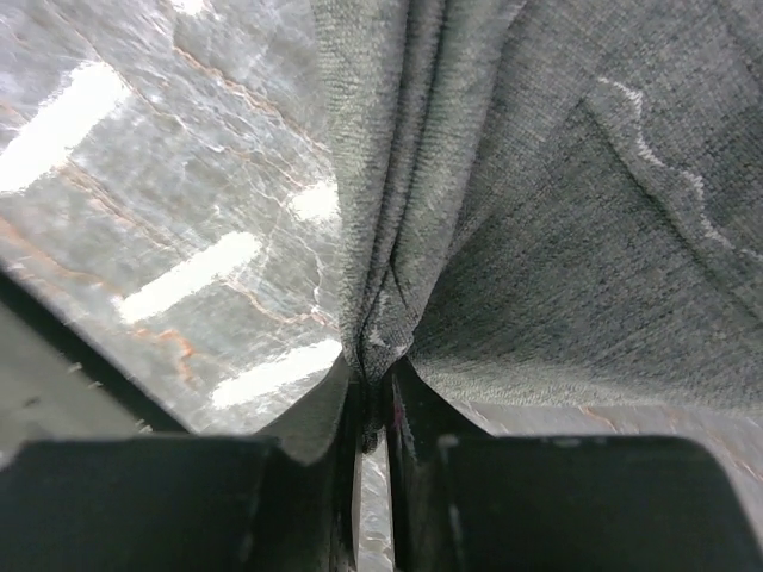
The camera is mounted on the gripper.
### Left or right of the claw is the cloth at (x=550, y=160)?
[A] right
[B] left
[A] right

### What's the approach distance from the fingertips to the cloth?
1.0 centimeters

